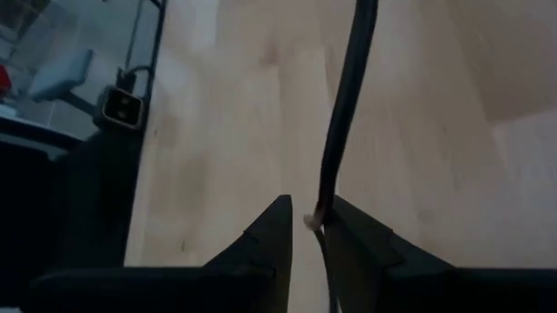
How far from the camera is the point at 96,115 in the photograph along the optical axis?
329 mm

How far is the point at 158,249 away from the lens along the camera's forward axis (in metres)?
0.261

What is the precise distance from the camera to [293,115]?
8.77 inches

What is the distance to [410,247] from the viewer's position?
6.6 centimetres

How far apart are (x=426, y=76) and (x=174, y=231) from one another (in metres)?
0.226

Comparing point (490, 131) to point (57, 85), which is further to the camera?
point (57, 85)

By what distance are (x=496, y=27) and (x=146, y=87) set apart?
37.1cm

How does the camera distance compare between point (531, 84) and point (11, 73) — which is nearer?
point (531, 84)

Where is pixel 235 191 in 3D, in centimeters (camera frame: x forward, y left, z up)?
(23.1, 3.4, -2.7)

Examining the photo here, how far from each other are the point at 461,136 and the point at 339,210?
0.332 ft

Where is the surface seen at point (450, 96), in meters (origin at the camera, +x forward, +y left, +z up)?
(0.160, -0.093, 0.032)

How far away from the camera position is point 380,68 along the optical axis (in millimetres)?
192

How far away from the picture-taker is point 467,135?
0.486ft

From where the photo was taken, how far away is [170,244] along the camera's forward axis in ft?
0.833

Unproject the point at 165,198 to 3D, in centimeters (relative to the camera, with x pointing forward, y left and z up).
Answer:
(28.2, 10.8, -4.0)

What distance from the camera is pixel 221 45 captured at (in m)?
0.317

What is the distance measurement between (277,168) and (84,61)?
2.078 ft

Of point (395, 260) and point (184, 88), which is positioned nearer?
point (395, 260)

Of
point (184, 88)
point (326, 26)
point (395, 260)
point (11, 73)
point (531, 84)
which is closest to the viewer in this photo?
point (395, 260)

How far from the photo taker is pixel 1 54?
3.946 metres

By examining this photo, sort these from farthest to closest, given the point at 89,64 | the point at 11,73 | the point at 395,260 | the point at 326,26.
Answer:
the point at 11,73, the point at 89,64, the point at 326,26, the point at 395,260

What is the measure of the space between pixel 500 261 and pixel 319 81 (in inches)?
5.98

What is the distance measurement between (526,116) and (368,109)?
79 mm
